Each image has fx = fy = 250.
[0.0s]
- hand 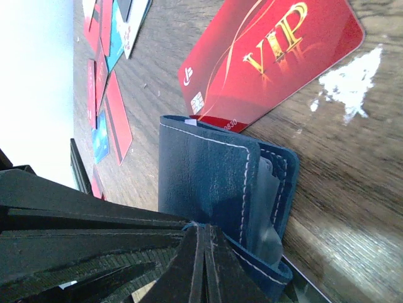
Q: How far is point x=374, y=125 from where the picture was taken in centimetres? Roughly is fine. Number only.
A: 6
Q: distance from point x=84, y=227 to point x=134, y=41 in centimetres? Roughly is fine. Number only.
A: 16
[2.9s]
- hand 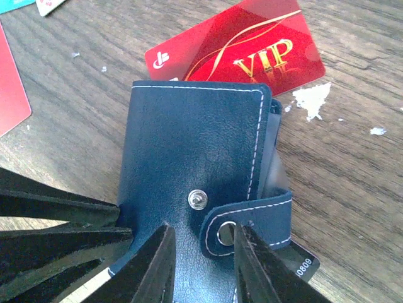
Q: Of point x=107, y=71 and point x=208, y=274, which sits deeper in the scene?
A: point x=107, y=71
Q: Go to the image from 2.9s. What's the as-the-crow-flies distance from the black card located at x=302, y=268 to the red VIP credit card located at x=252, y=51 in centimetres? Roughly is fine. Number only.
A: 11
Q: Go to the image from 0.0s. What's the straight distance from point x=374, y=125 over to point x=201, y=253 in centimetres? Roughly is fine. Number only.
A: 6
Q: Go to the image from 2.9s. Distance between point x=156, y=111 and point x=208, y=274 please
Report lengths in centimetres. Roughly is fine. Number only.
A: 8
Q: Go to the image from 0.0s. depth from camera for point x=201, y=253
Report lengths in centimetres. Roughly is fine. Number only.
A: 7
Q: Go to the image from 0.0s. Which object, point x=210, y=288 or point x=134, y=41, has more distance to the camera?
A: point x=134, y=41
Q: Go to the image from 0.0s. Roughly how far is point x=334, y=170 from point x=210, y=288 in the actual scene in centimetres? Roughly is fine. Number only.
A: 5
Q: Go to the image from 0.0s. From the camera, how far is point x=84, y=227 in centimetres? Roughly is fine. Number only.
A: 9
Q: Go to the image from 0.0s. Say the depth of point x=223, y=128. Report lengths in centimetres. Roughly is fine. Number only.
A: 11
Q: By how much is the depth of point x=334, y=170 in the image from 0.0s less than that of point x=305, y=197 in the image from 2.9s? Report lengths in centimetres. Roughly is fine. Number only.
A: 4
